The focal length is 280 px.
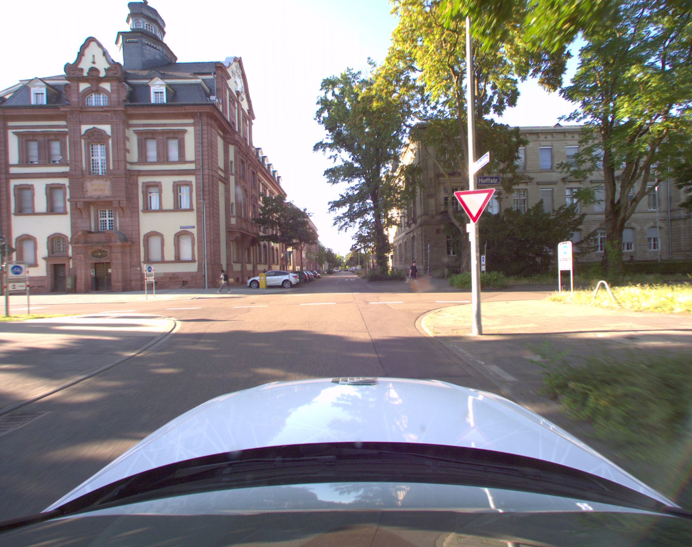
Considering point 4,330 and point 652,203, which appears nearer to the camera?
point 4,330

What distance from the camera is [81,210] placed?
2402 centimetres

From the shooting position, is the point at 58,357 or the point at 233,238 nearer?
the point at 58,357

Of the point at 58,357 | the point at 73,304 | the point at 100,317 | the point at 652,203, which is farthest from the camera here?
the point at 652,203

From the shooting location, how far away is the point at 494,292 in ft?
50.9

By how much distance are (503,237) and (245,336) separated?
2487 cm

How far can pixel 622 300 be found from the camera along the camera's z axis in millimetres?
9196

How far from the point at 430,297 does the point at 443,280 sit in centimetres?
1214

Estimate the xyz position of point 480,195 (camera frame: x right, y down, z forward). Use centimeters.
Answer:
(298, -170, 617)

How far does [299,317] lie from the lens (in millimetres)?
9191

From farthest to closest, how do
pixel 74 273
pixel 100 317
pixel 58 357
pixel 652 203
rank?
pixel 652 203
pixel 74 273
pixel 100 317
pixel 58 357

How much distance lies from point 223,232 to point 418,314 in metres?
22.7

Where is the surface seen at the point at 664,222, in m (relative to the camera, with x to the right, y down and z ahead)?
(37.76, -5.97, 32.83)

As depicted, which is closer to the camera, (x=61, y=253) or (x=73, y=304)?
(x=73, y=304)

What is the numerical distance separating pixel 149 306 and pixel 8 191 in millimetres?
22951

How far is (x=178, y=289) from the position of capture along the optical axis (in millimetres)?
23996

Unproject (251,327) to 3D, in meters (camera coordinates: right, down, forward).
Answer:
(-2.58, 1.46, 7.85)

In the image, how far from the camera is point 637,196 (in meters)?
18.7

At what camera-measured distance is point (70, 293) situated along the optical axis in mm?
23765

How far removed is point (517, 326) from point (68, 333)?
1161 cm

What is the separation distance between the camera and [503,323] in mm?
7388

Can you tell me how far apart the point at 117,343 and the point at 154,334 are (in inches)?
35.9

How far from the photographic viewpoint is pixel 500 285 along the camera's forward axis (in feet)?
59.8
